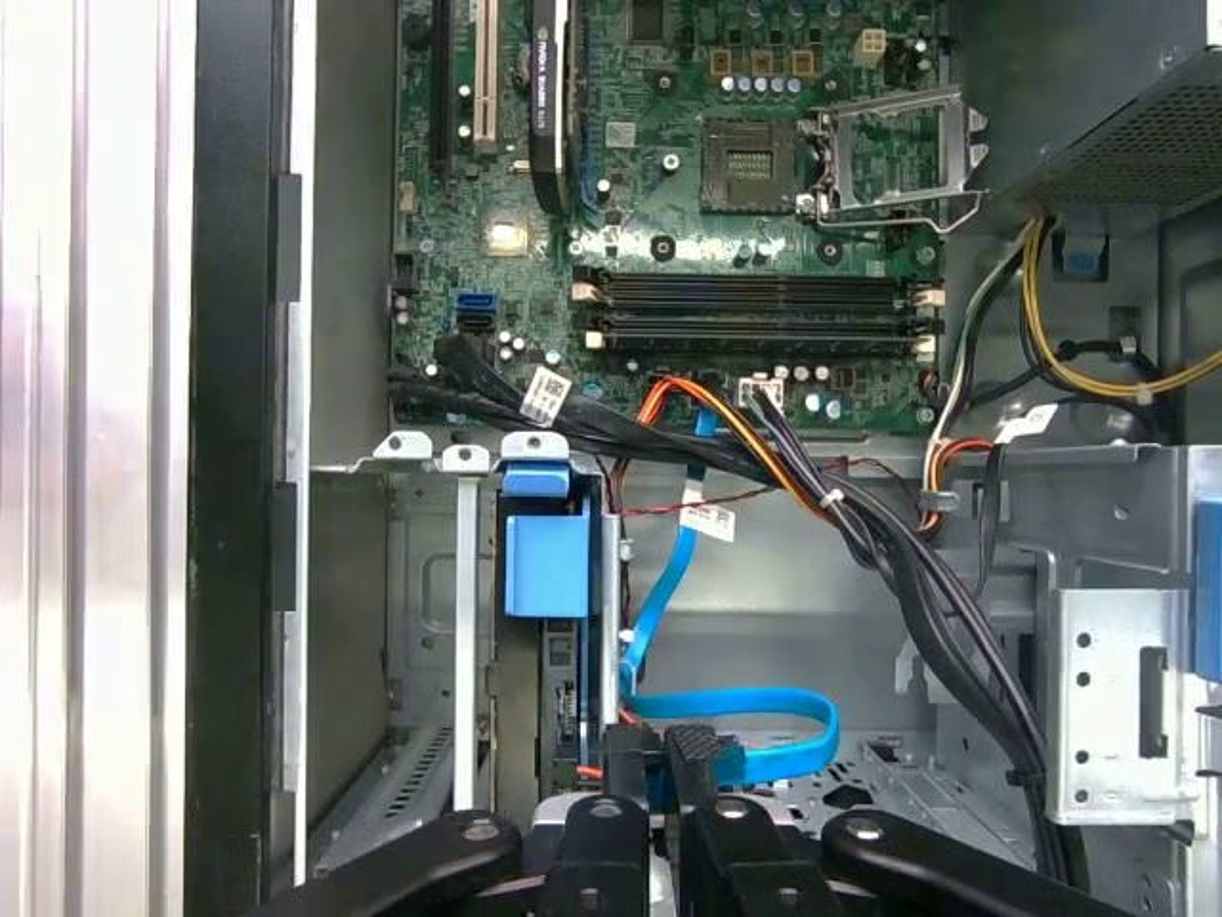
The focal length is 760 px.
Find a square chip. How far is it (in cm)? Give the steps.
Position in the image: (749, 176)
Edge pixels: (703, 167), (793, 167)
Size in pixels = 793 - 703 = 90 px
Real size: about 4.0 cm
Depth = focal length * real size / size in pixels = 760 * 4.0 / 90 = 33.8 cm
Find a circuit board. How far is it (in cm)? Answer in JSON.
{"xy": [694, 94], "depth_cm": 33.9}
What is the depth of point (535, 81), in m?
0.269
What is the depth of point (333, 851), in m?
0.219
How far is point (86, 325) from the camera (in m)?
0.355
